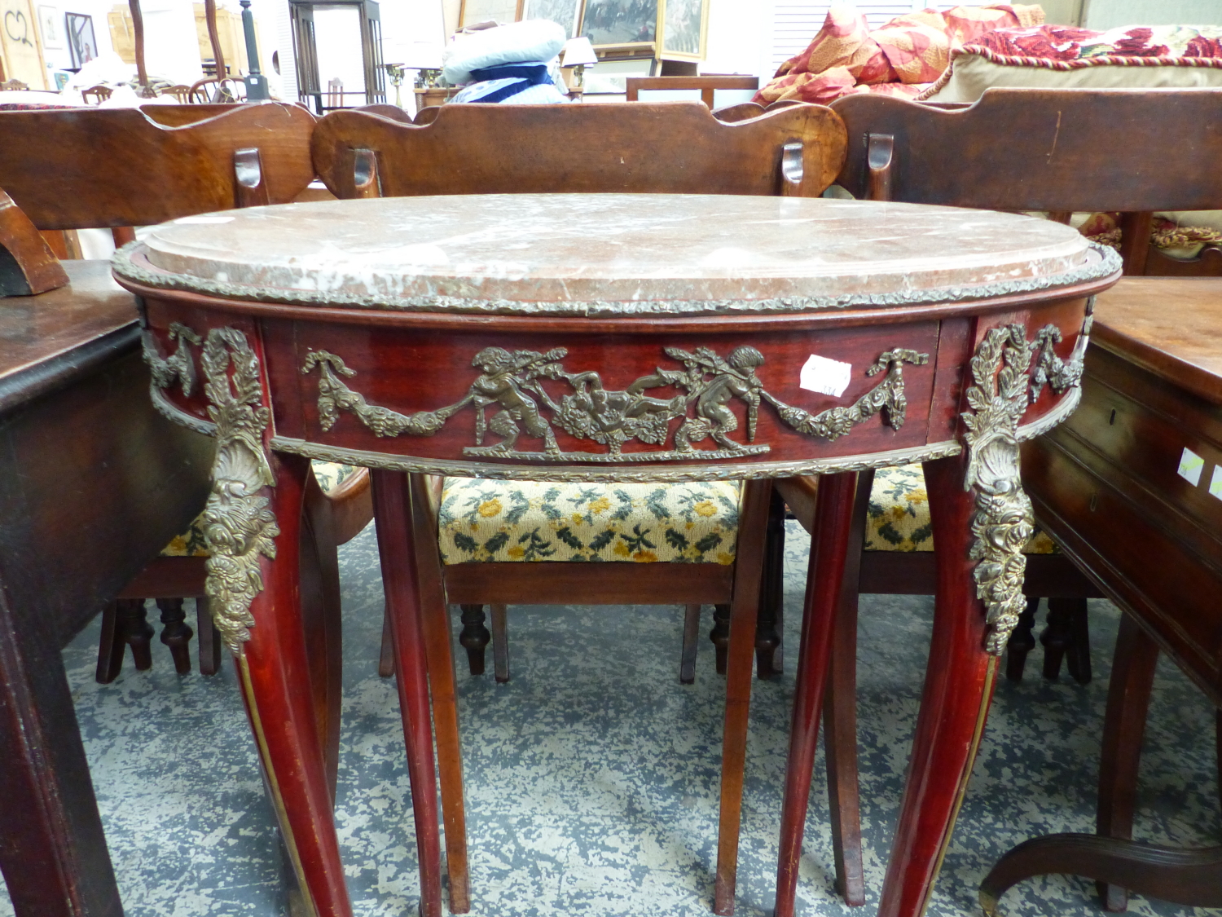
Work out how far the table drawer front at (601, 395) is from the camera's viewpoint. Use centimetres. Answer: 63.0 centimetres
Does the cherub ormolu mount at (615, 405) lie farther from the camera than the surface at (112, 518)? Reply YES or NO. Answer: NO
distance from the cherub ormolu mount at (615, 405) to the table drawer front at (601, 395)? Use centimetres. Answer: 1.0 centimetres
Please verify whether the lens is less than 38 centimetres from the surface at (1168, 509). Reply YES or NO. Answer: NO
